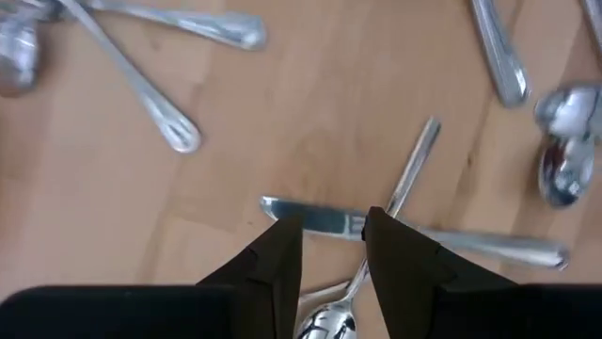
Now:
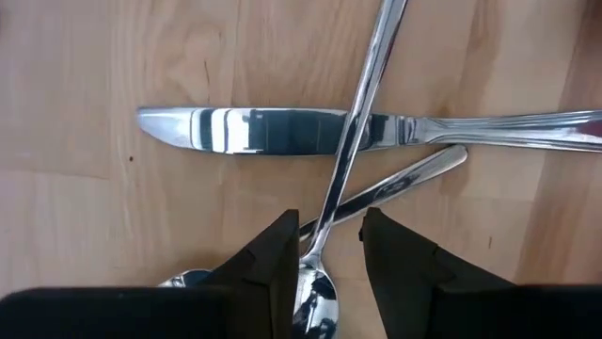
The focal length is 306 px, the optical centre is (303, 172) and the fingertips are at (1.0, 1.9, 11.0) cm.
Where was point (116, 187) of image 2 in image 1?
[237, 238]
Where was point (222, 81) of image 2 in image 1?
[311, 190]
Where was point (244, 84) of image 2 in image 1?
[323, 193]
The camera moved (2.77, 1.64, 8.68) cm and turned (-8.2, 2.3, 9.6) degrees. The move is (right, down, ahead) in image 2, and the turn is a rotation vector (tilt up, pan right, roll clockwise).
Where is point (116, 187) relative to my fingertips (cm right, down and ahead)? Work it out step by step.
Same point in image 1: (237, 238)
Lens distortion: small
Corrected for the turn = (237, 238) rotated by (8.2, -2.3, -9.6) degrees = (234, 205)
Disparity in x = 234 - 116 = 118 px
Pixels from centre = 234 - 303 = -69 px
Depth = (focal length · move right - pixels from centre · move ahead) / disparity = (306 · 2.77 - (-69) · 8.68) / 118 = (847.62 - (-598.92)) / 118 = 1446.54 / 118 = 12.3 cm
Right of the camera = (x - centre x) · depth / focal length = (116 - 303) · 12.3 / 306 = -7.5 cm
Down from the camera = (y - centre y) · depth / focal length = (187 - 172) · 12.3 / 306 = 0.6 cm
From the fingertips = (right, down, depth) - fingertips = (-7.5, 0.6, 12.3) - (1.0, 1.9, 11.0) = (-8.5, -1.3, 1.3) cm
Is that point where the fingertips would close? no
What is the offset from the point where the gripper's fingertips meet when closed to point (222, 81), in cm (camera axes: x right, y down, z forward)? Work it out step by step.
Same point in image 1: (311, 190)
Lens distortion: small
Corrected for the turn = (311, 190) rotated by (8.2, -2.3, -9.6) degrees = (298, 146)
Disparity in x = 298 - 222 = 76 px
Pixels from centre = 298 - 303 = -5 px
Depth = (focal length · move right - pixels from centre · move ahead) / disparity = (306 · 2.77 - (-5) · 8.68) / 76 = (847.62 - (-43.4)) / 76 = 891.02 / 76 = 11.7 cm
Right of the camera = (x - centre x) · depth / focal length = (222 - 303) · 11.7 / 306 = -3.1 cm
Down from the camera = (y - centre y) · depth / focal length = (81 - 172) · 11.7 / 306 = -3.5 cm
From the fingertips = (right, down, depth) - fingertips = (-3.1, -3.5, 11.7) - (1.0, 1.9, 11.0) = (-4.1, -5.4, 0.7) cm
Is that point where the fingertips would close? no
